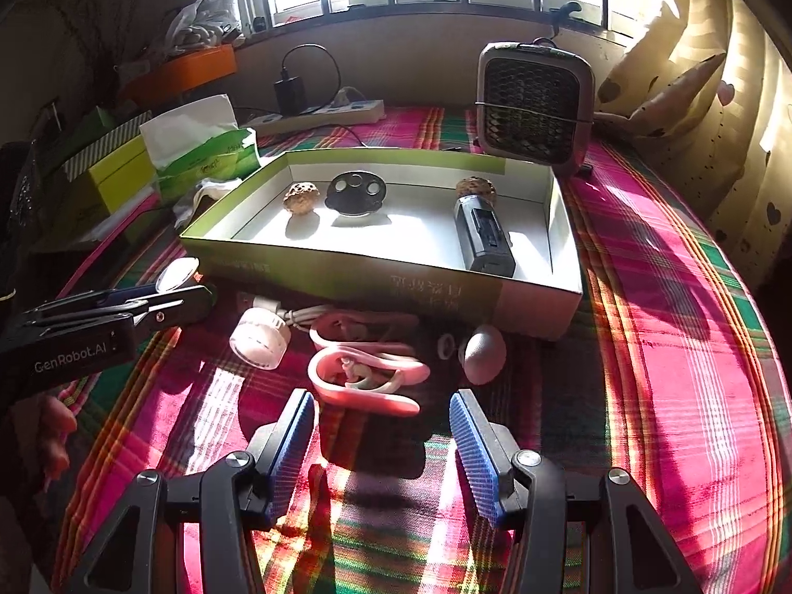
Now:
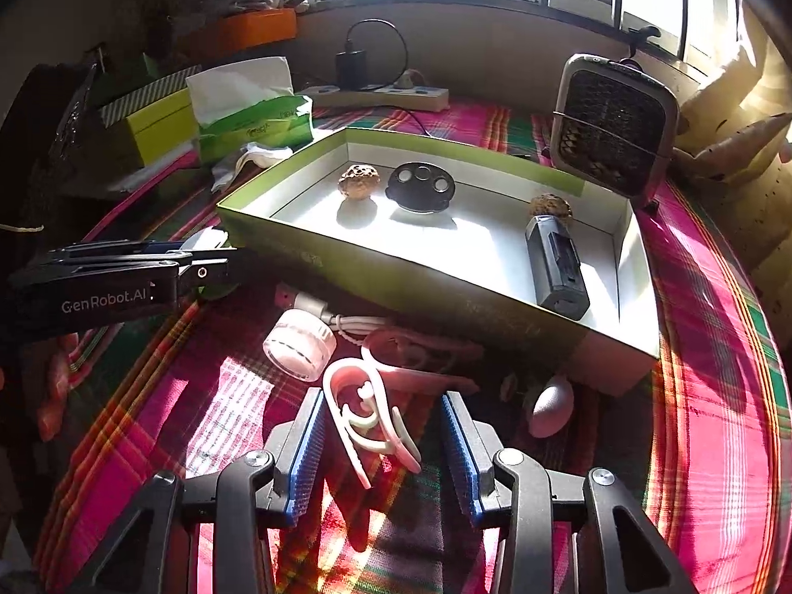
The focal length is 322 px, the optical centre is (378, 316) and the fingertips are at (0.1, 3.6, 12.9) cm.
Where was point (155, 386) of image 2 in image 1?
[145, 398]
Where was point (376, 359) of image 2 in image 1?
[323, 338]
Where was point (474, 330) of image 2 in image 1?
[410, 302]
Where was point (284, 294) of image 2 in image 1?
[244, 301]
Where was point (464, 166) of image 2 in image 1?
[394, 167]
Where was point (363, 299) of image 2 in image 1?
[312, 294]
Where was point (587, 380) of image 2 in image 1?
[521, 329]
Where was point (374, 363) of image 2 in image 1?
[322, 341]
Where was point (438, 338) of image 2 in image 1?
[378, 314]
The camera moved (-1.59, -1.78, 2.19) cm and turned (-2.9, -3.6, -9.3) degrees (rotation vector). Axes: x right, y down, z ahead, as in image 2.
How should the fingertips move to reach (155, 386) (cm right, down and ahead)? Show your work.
In image 1: (145, 398)
Lens distortion: too large to triangulate
Depth ≈ 13.6 cm
Right of the camera ≈ -11.7 cm
Down from the camera ≈ 3.7 cm
Offset = (right, down, depth) - fingertips = (-11.7, 3.7, 13.6) - (0.1, 3.6, 12.9) = (-11.8, 0.1, 0.7) cm
If I closed now, would that point be between the fingertips? no
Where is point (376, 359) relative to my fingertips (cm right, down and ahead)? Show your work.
In image 1: (323, 338)
Lens distortion: small
Corrected for the turn = (323, 338) rotated by (2.9, 3.6, 9.3) degrees = (342, 314)
Shift in y = 314 - 359 = -45 px
Pixels from centre = 314 - 316 = -2 px
Depth = (focal length × move down - pixels from centre × move ahead) / shift = (322 × (-1.78) - (-2) × 2.19) / (-45) = (-573.16 - (-4.38)) / (-45) = -568.78 / (-45) = 12.6 cm
Right of the camera = (x - centre x) × depth / focal length = (376 - 378) × 12.6 / 322 = -0.1 cm
Down from the camera = (y - centre y) × depth / focal length = (359 - 316) × 12.6 / 322 = 1.7 cm
Offset = (right, down, depth) - fingertips = (-0.1, 1.7, 12.6) - (0.1, 3.6, 12.9) = (-0.2, -1.9, -0.3) cm
If I closed now, would that point be between the fingertips? no
